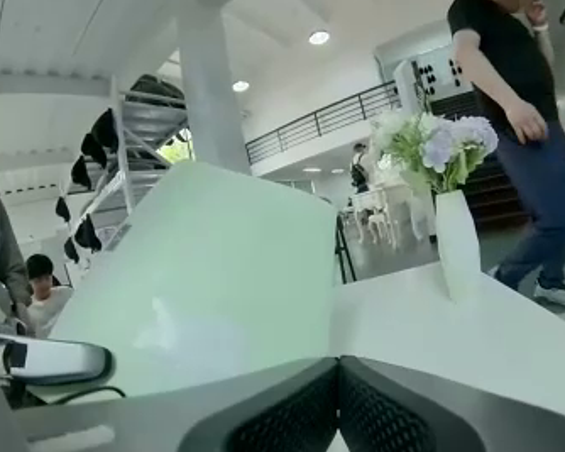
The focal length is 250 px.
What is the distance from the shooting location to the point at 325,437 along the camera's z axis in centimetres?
8.6

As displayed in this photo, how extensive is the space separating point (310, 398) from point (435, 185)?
44.6 centimetres

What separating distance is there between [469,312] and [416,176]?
26.5 centimetres

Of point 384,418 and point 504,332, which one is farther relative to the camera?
point 504,332

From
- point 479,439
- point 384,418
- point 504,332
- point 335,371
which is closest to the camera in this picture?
point 479,439

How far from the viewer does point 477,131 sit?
30.2 centimetres

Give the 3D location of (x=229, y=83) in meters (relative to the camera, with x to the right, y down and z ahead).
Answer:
(-0.393, -0.963, 1.664)

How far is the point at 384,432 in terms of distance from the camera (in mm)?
64

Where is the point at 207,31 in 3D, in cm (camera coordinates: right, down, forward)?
(-59.9, -138.1, 162.3)

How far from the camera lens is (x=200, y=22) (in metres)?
1.611

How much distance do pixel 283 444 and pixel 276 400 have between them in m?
0.017

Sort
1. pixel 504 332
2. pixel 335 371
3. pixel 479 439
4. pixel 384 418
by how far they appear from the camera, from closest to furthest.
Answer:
1. pixel 479 439
2. pixel 384 418
3. pixel 335 371
4. pixel 504 332

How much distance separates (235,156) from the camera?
1.621 m

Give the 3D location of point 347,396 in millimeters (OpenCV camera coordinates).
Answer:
(23, 67, 86)

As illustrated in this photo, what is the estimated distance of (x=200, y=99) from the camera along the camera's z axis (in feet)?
5.104

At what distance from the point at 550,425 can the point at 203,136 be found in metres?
1.759

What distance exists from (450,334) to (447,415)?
14.01 inches

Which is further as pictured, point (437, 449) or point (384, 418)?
point (384, 418)

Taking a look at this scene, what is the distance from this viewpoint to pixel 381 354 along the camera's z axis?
0.341m

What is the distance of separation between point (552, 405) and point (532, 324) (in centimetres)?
15.9

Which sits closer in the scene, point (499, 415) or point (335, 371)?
point (499, 415)

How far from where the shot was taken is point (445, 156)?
14.03 inches

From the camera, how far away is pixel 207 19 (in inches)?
64.33
